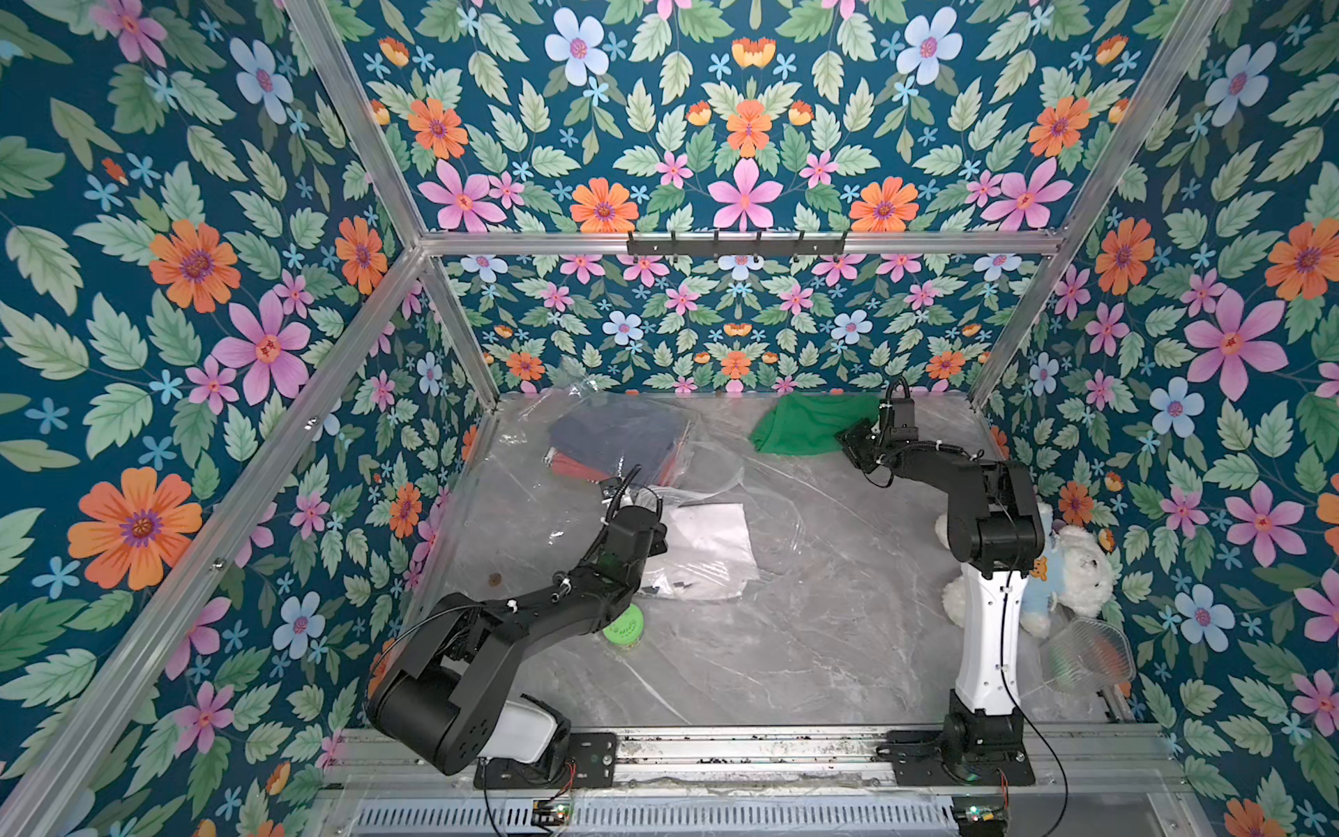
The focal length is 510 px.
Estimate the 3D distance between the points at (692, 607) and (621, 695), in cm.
18.1
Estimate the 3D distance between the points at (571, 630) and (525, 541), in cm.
44.5
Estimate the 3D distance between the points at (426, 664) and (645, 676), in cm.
44.8
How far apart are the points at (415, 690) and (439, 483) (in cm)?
70.8
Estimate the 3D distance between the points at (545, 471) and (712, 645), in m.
0.48
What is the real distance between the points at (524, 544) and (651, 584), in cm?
28.6
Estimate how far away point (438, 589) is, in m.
0.94
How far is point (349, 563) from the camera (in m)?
0.82
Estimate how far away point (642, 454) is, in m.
0.97
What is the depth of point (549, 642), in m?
0.56
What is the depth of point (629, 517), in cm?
71.6
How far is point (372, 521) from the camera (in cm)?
86.3
